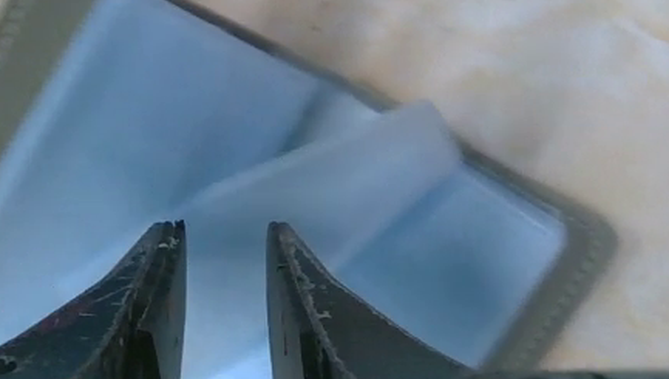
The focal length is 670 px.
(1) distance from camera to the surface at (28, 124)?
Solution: It's roughly 11.8 centimeters from the lens.
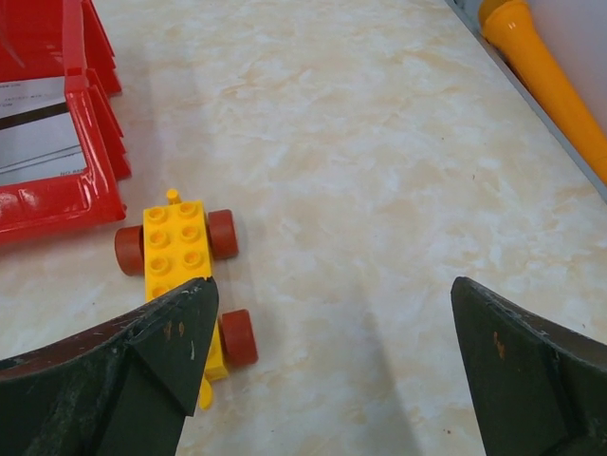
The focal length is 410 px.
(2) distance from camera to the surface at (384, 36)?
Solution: It's roughly 38.4 centimeters from the lens.
